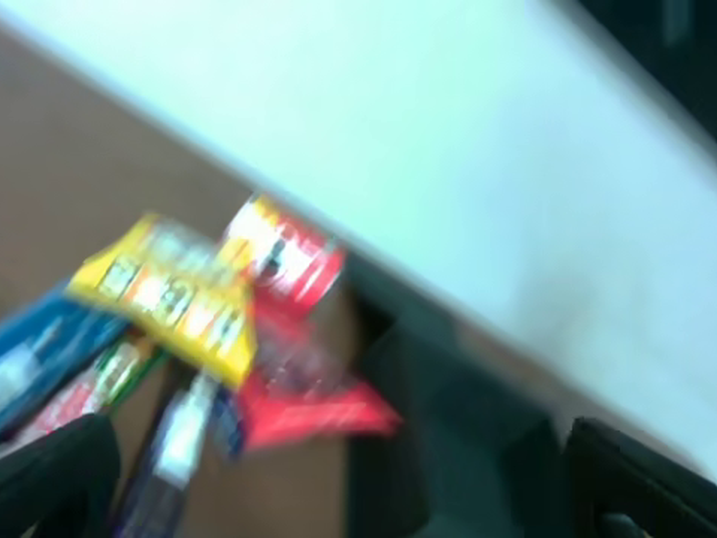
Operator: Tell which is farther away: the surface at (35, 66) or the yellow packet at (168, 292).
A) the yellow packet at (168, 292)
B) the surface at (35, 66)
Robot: B) the surface at (35, 66)
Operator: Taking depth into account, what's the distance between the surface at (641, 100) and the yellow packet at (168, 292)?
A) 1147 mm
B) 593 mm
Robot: B) 593 mm
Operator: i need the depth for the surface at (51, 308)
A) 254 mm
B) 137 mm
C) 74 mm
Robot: A) 254 mm
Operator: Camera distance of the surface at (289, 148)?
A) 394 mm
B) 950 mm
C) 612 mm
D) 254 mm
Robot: C) 612 mm
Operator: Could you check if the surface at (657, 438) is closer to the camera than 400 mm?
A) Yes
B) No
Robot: B) No
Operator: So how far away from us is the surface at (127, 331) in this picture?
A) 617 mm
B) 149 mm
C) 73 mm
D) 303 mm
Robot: D) 303 mm
